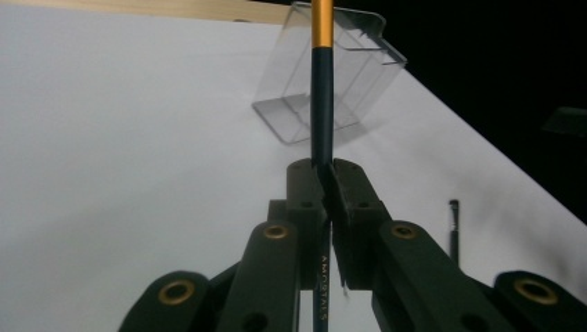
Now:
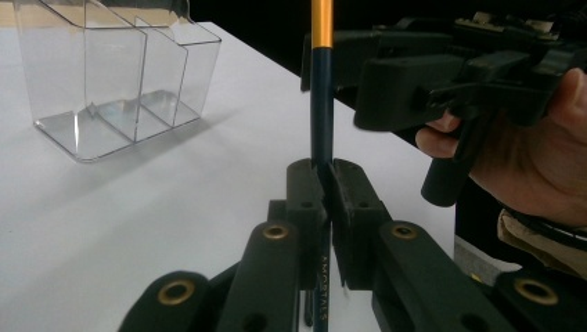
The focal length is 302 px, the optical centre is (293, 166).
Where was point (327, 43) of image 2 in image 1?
moved
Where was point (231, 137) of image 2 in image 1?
[383, 145]
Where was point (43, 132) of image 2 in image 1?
[259, 113]
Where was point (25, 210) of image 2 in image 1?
[254, 175]
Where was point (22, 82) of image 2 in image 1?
[239, 69]
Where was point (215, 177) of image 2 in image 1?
[373, 179]
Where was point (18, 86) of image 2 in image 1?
[237, 72]
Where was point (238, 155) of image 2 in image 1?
[389, 163]
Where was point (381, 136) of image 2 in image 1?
[512, 172]
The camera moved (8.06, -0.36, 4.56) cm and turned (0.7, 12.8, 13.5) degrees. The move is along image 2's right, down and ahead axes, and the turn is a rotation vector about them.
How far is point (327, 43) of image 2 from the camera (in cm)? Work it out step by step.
Same point in image 1: it moved, so can't triangulate
Estimated depth ≈ 9.2 cm
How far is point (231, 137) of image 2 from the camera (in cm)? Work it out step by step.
Same point in image 1: (383, 145)
Lens distortion: small
Corrected for the turn = (383, 145) rotated by (-0.7, -12.8, -13.5) degrees = (307, 138)
Disparity in x = 307 - 231 = 76 px
Pixels from centre = 307 - 293 = 14 px
Depth = (focal length * move right - pixels from centre * move ahead) / disparity = (302 * 8.06 - 14 * 4.56) / 76 = (2434.12 - 63.84) / 76 = 2370.28 / 76 = 31.2 cm
